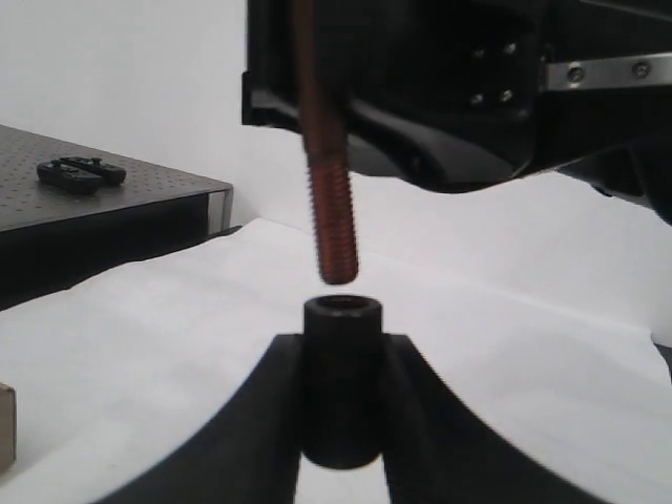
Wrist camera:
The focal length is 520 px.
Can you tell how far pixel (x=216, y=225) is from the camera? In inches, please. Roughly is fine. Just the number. 33
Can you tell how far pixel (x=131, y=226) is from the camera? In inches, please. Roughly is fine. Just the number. 26
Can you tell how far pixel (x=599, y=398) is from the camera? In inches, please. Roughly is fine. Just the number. 19
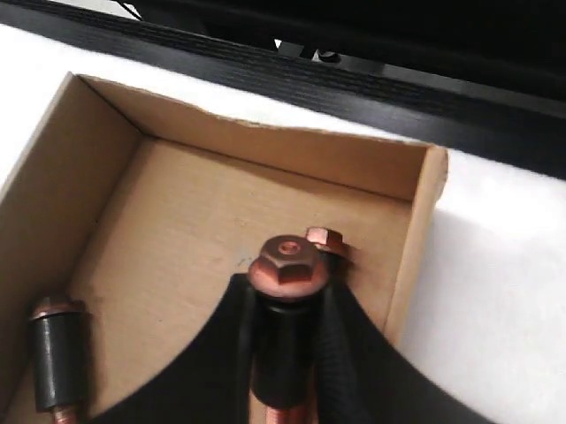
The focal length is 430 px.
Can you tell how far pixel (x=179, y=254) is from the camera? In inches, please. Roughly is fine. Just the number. 8
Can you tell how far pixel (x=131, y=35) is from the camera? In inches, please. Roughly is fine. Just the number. 10
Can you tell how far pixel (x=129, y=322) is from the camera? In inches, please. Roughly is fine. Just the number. 8
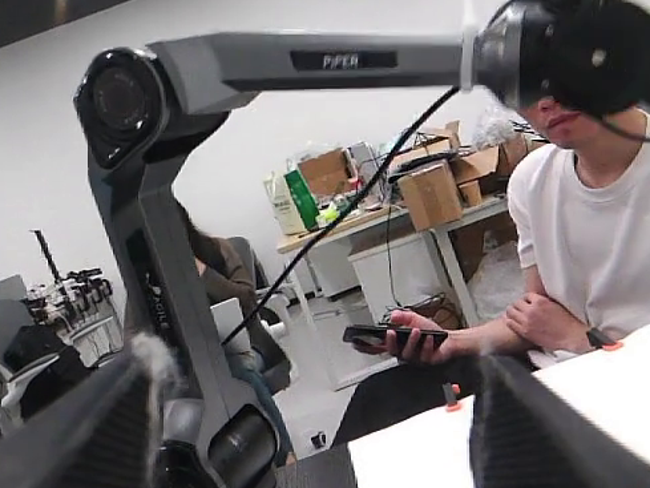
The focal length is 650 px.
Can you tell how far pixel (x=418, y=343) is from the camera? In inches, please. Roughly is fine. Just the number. 44
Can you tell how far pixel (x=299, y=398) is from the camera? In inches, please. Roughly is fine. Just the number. 117
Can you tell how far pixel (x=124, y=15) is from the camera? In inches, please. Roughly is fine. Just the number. 153
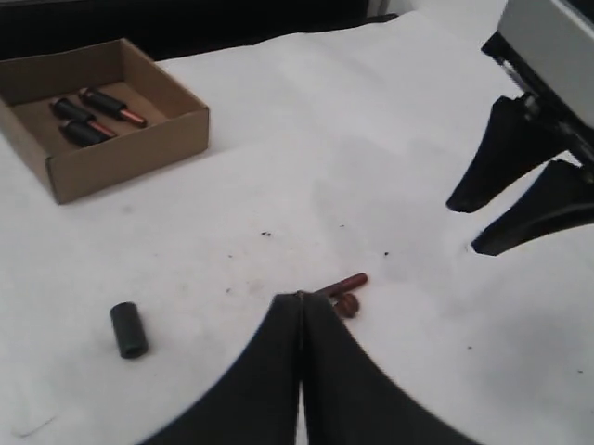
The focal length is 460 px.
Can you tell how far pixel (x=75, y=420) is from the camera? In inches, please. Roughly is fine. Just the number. 10
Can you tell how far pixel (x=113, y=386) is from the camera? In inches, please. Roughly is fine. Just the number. 11
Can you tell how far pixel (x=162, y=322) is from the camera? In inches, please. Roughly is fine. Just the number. 12
